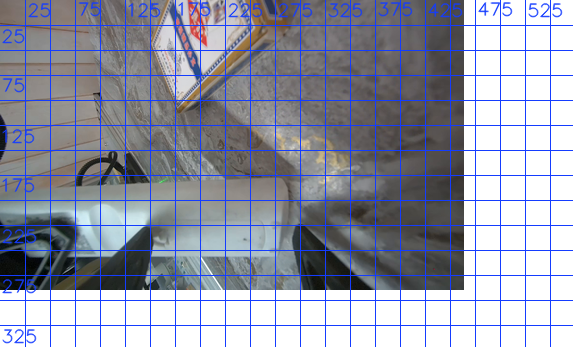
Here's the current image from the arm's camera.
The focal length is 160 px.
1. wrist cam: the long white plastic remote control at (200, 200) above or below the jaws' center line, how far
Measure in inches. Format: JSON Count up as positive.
{"up_in": 0.8}
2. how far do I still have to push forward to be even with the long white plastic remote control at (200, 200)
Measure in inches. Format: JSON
{"value_in": 0.2}
